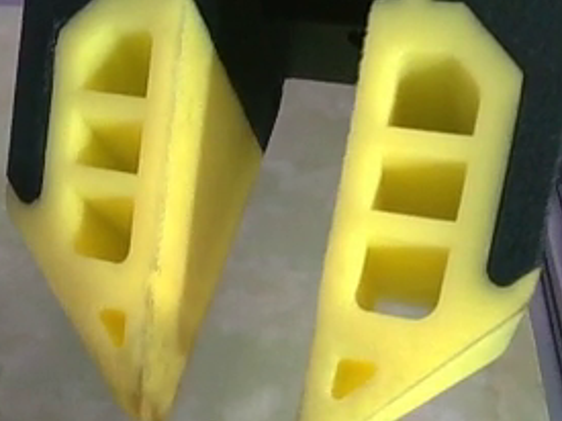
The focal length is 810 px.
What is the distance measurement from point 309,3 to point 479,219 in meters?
0.062

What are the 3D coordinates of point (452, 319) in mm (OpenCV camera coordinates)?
(21, 14, 103)

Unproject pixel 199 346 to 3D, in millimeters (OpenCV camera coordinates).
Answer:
(-35, 58, 340)

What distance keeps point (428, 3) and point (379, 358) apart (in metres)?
0.046

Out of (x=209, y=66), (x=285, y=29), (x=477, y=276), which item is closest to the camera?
(x=477, y=276)

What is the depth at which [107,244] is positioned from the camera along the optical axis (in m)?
0.124

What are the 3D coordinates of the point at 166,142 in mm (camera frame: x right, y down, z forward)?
(-16, -10, 114)

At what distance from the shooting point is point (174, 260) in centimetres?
12.0

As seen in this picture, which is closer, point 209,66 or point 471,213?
point 471,213

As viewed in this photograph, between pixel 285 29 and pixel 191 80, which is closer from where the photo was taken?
pixel 191 80

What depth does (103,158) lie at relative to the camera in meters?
0.124

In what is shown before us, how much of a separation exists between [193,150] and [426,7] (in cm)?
4.1

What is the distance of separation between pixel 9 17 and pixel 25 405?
1.437ft

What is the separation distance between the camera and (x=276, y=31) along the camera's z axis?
15.7 cm

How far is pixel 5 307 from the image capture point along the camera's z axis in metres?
0.358

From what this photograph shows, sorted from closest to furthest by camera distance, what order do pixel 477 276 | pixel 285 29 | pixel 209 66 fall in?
pixel 477 276, pixel 209 66, pixel 285 29

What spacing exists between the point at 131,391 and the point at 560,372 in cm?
27.5

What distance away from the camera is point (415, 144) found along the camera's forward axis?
0.104 meters

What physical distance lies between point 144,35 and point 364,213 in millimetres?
42

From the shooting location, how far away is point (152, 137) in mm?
114

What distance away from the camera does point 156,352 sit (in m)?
0.117

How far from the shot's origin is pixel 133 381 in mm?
114

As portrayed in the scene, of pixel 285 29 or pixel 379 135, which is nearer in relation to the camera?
pixel 379 135
